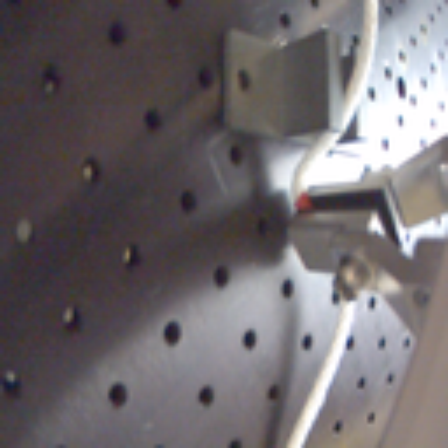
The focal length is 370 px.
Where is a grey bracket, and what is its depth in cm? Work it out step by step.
Pixel: (295, 89)
Edges: (225, 85), (341, 85)
Apparent span = 341 - 225 = 116 px
Actual span ~ 4.2 cm
Depth = focal length * actual span / apparent span = 370 * 4.2 / 116 = 13.4 cm
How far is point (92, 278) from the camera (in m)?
0.106
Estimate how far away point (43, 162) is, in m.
0.097
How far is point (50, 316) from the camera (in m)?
0.099
